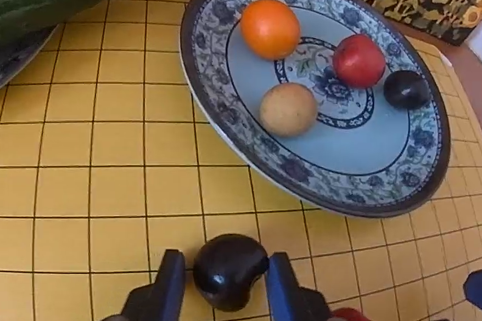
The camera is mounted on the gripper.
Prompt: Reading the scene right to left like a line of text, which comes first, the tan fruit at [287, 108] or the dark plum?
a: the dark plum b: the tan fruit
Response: a

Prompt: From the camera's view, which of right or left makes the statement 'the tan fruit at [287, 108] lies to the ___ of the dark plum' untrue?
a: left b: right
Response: b

